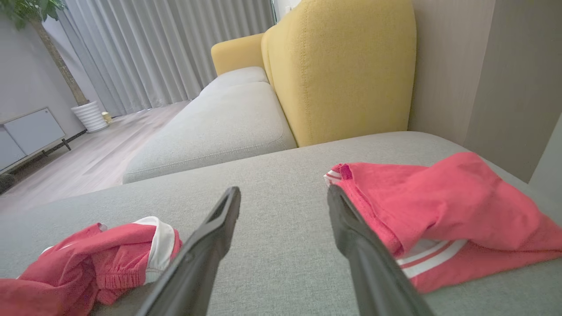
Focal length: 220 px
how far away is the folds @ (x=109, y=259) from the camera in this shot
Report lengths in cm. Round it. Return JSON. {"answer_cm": 21}
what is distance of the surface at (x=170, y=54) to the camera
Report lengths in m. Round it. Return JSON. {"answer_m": 3.28}
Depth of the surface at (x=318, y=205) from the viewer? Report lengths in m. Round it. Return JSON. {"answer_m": 0.30}
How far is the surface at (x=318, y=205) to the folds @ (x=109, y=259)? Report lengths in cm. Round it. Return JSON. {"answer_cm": 25}
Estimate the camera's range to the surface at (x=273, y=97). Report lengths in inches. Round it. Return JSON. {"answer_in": 45}
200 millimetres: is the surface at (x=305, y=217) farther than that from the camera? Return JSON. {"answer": true}
